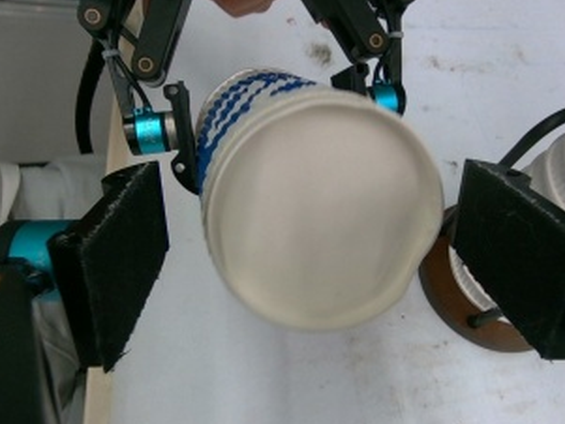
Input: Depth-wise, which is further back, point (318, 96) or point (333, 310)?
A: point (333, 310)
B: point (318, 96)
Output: A
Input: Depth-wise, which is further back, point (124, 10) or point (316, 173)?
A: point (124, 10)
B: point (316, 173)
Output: A
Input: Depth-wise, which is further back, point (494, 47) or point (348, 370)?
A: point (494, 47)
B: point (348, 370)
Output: A
